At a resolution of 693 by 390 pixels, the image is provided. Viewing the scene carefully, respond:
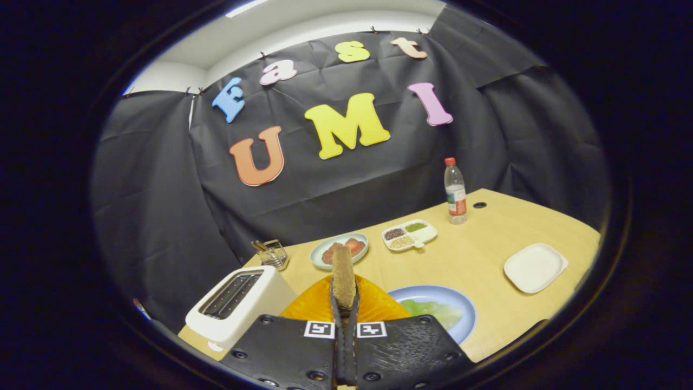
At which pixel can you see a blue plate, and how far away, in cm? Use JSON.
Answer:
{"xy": [460, 306], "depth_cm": 18.4}

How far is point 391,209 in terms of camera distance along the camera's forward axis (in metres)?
0.838

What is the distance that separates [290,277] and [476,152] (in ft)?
3.599

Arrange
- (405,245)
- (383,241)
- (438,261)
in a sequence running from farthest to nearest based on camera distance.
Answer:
(383,241), (405,245), (438,261)

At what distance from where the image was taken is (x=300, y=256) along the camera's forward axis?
2.039 ft

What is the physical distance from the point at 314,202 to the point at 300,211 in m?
0.093

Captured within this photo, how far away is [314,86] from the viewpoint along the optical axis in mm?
727

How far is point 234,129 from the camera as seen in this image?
2.468 feet

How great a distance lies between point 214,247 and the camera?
26.82 inches

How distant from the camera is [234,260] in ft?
2.541

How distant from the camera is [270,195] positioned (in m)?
0.818

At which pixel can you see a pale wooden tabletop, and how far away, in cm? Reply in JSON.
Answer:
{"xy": [487, 254], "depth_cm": 29.4}

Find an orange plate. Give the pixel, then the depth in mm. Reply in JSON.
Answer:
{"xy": [373, 306], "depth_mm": 85}

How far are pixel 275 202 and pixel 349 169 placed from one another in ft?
1.370

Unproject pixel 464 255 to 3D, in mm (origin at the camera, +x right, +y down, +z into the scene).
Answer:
(274, 159, 337)

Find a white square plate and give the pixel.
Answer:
[535,267]

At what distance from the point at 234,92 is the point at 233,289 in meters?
1.184

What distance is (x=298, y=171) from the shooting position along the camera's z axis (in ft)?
2.663

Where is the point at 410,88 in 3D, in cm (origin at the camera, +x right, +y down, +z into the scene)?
(31.2, -67.5, 70.7)

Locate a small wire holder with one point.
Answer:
(272, 253)

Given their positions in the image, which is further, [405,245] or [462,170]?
[462,170]

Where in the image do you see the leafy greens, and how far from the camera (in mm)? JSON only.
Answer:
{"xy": [432, 311], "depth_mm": 194}

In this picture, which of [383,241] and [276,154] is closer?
[383,241]
